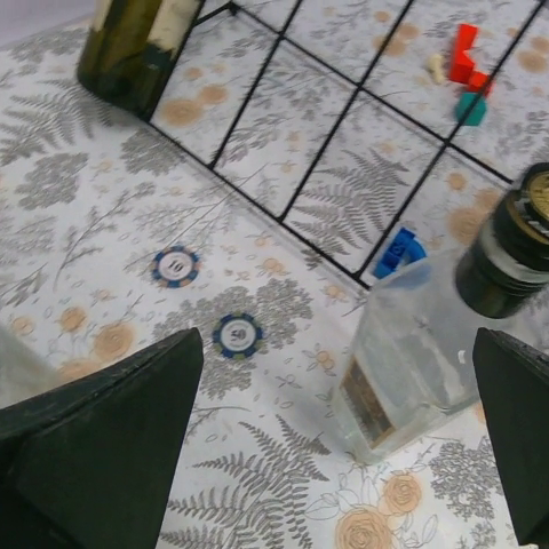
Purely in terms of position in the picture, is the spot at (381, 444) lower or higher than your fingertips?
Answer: Lower
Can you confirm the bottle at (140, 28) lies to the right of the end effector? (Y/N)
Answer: N
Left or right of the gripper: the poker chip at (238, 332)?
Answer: Left
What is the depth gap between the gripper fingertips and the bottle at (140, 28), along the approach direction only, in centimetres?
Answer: ~35.6 cm
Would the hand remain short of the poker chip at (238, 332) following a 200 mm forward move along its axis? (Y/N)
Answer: N
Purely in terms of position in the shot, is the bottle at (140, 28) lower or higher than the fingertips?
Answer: Higher
